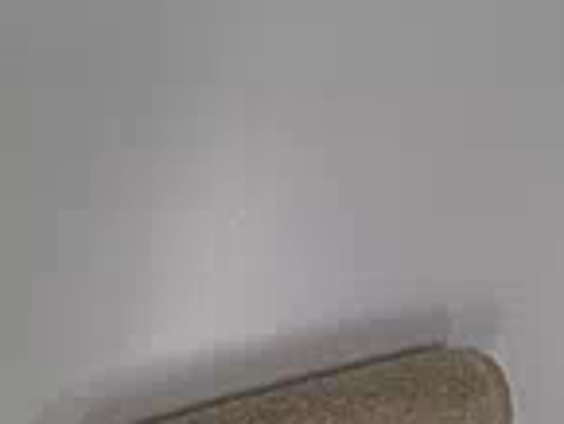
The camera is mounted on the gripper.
Give me the depth of the point at x=484, y=367.
(A) 0.221 m
(B) 0.553 m
(C) 0.350 m
-> (C)
Next: the point at x=173, y=122 or the point at x=231, y=379, which is closer to the camera?
(A) the point at x=231, y=379
(B) the point at x=173, y=122
-> (B)
Find out if the point at x=285, y=309 is farther than 0.7 m from the camera
(A) No
(B) Yes
-> (A)
In this image, is the point at x=340, y=134 over 0.17 m away from the camera?
(A) Yes
(B) No
-> (A)
What's the range from the camera to the point at x=480, y=52?
(A) 0.297 m
(B) 0.201 m
(C) 0.136 m
-> (A)
In this picture, how far from the camera is the point at x=472, y=68?
(A) 0.559 m
(B) 0.298 m
-> (B)
